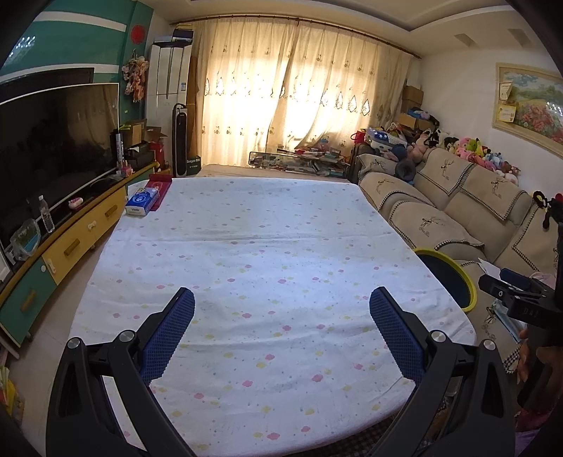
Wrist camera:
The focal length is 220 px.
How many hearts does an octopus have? An octopus has three hearts.
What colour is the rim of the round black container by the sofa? The rim is yellow.
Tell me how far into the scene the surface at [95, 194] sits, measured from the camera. around 116.6 cm
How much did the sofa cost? I can't tell the sofa's price from the photo.
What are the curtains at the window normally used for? Blocking light and giving privacy.
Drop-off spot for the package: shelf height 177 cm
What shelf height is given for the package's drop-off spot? The shelf height given is 177 cm.
